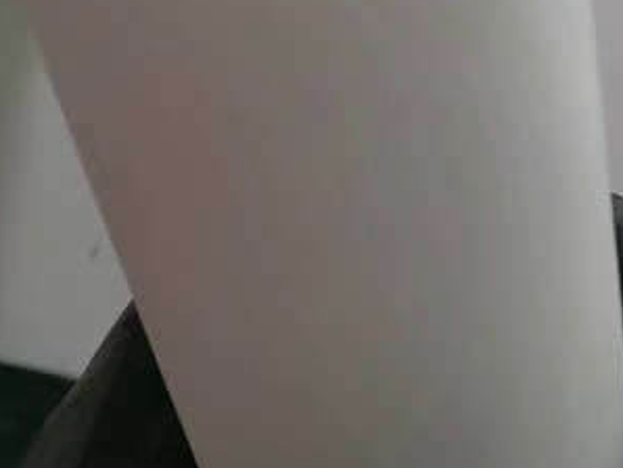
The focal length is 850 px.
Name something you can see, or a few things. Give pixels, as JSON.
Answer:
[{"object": "thick white leg", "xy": [329, 153]}]

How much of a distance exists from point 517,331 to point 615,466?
0.014 metres

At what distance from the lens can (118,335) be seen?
0.072 metres

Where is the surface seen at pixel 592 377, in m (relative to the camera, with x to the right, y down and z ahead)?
(0.020, 0.010, 0.060)

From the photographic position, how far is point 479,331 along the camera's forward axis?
0.056 metres

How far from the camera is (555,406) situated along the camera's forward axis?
5.9cm

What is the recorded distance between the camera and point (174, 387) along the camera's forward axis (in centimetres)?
6.2

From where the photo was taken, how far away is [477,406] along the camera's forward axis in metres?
0.057

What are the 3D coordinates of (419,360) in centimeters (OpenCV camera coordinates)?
(0.7, 0.8, 5.6)

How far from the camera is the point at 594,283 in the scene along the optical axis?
0.196ft

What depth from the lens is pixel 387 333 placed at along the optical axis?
0.183ft

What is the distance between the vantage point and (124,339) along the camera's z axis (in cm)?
7.1
